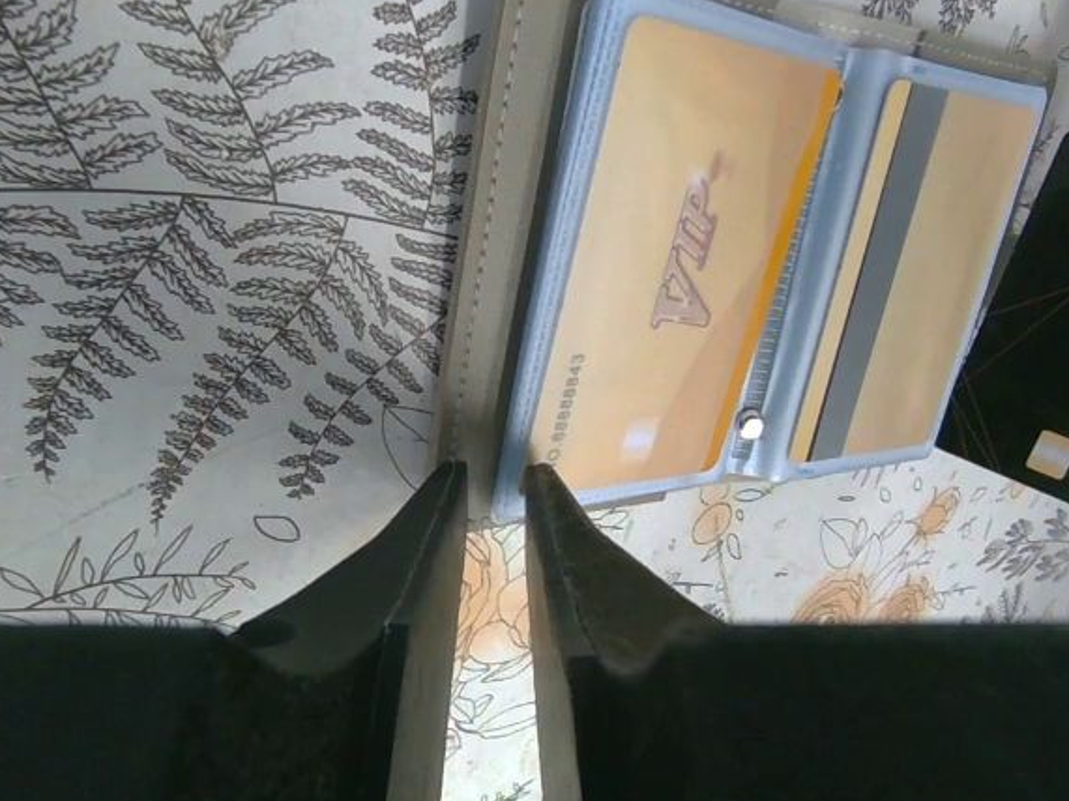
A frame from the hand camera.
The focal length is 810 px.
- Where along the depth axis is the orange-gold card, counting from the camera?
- About 13.7 centimetres.
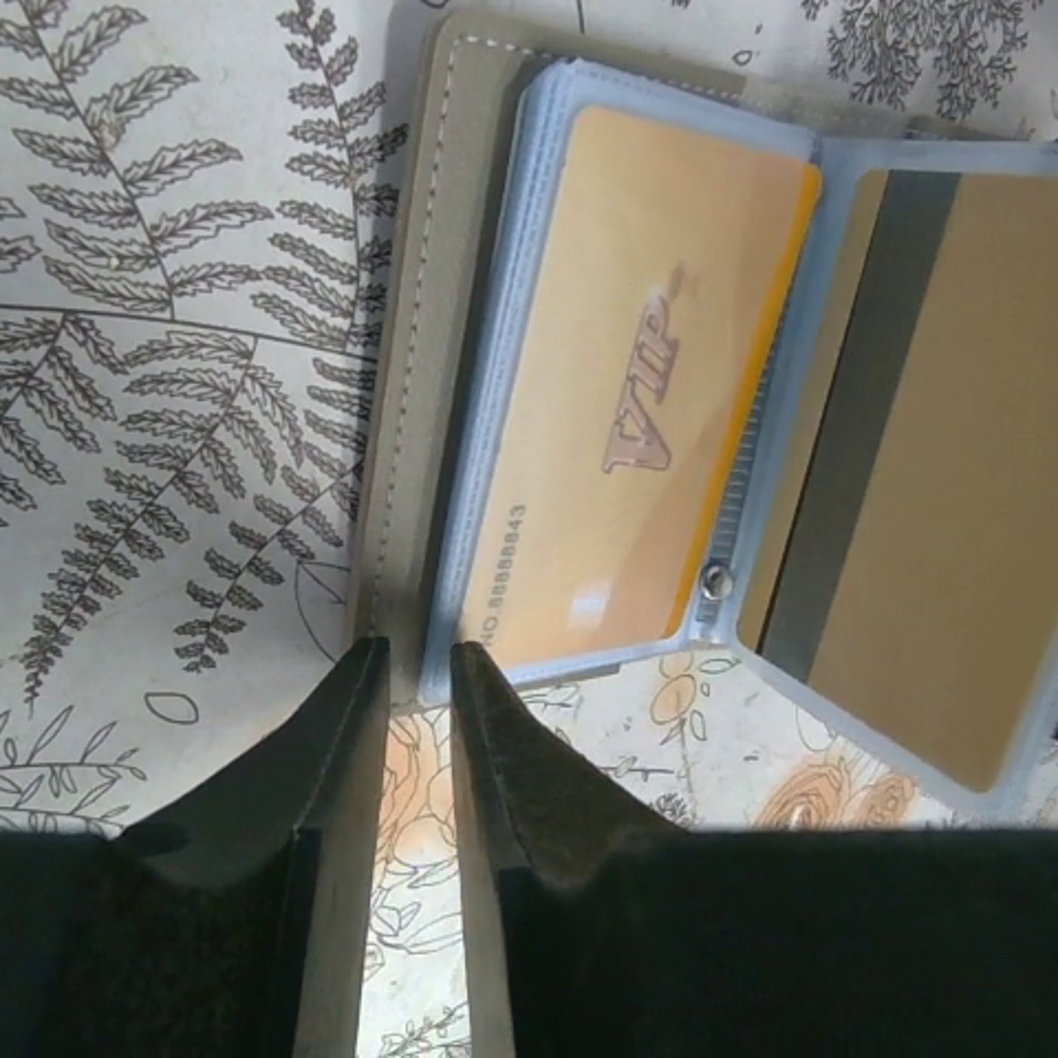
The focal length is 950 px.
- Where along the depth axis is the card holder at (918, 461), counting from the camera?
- About 14.3 centimetres.
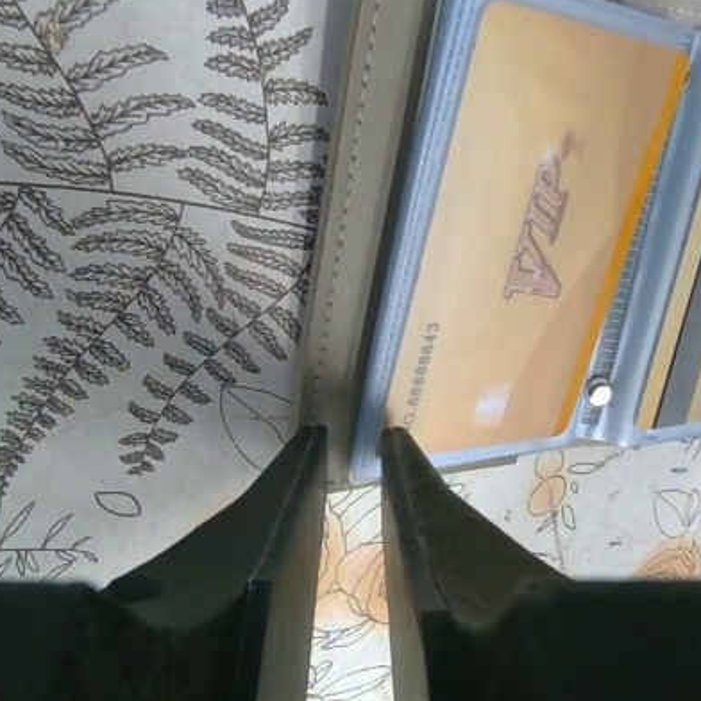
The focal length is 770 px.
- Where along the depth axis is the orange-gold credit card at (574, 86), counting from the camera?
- About 13.8 centimetres.
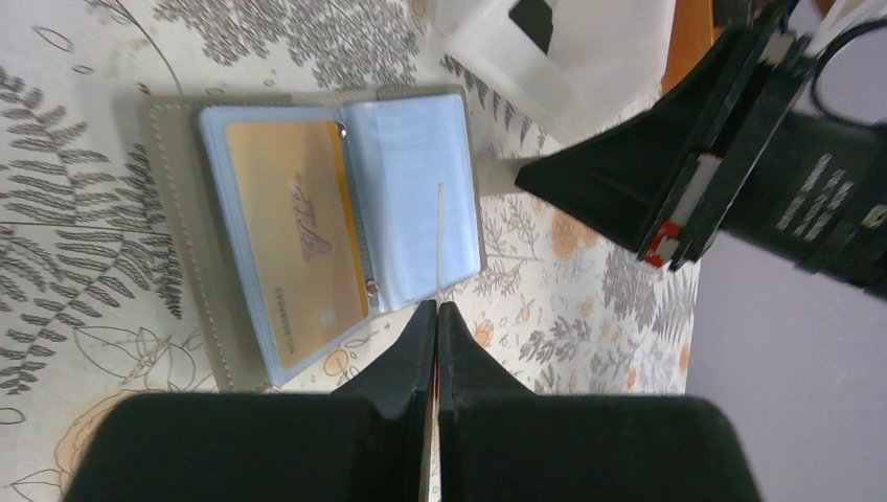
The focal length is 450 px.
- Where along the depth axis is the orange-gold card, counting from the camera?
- About 16.4 centimetres.
